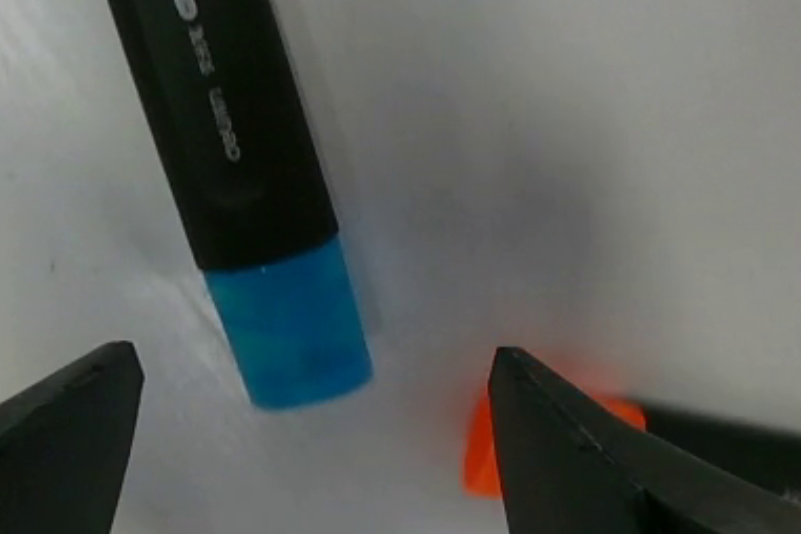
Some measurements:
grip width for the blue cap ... 25 millimetres
